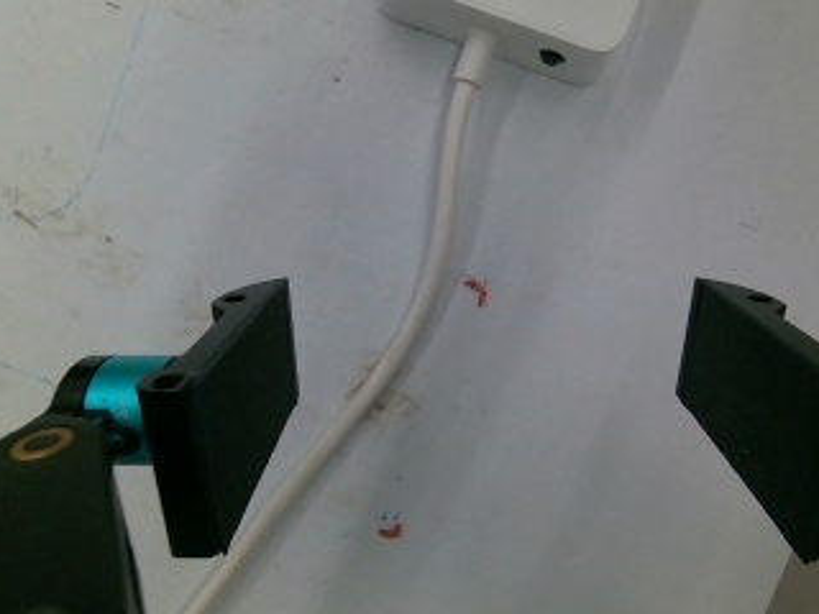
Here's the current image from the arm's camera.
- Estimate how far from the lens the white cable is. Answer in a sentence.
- I'd estimate 18.4 cm.
